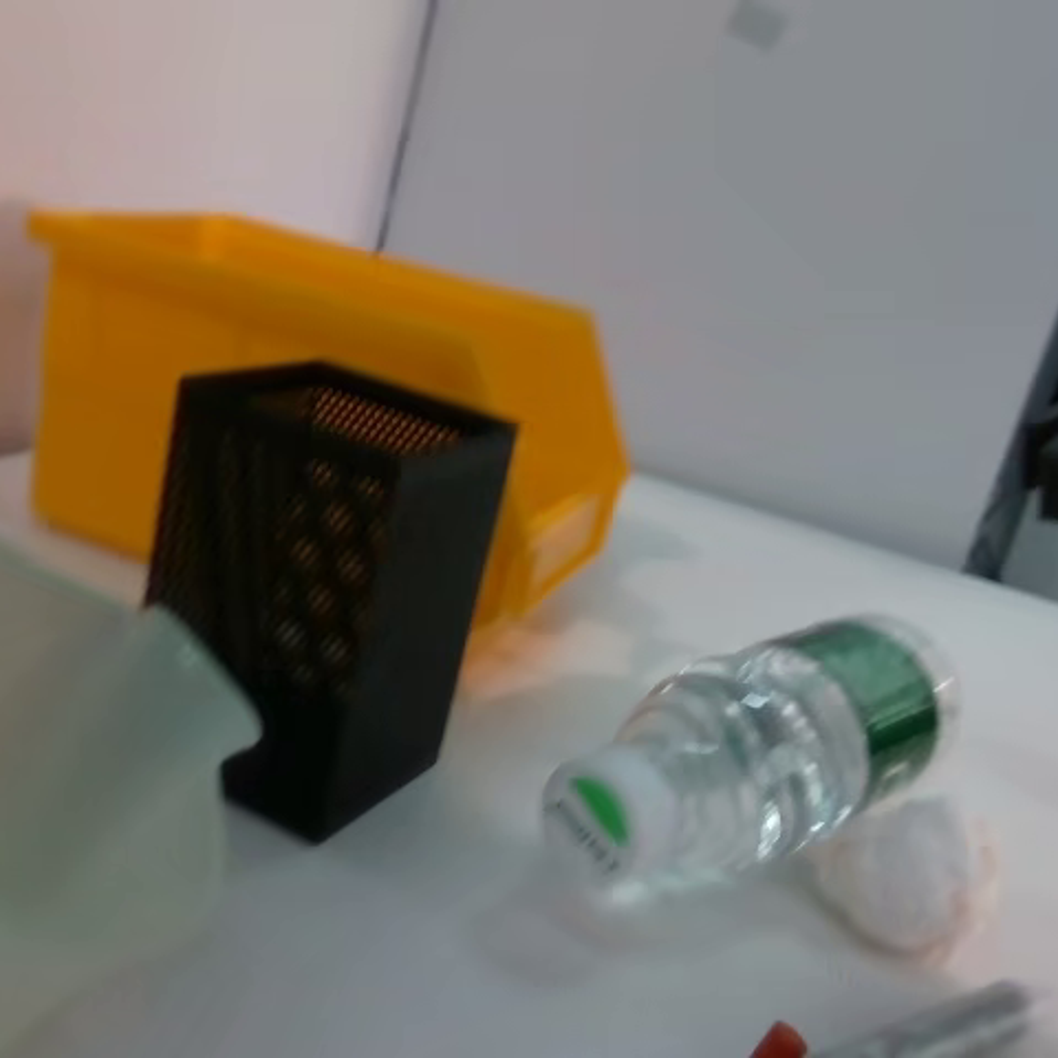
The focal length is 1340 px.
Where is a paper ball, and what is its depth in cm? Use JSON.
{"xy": [907, 867], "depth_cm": 36.5}
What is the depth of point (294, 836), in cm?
36.3
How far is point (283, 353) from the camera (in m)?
0.47
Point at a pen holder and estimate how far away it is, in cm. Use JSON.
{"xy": [338, 598], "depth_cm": 34.3}
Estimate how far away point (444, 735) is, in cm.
41.6
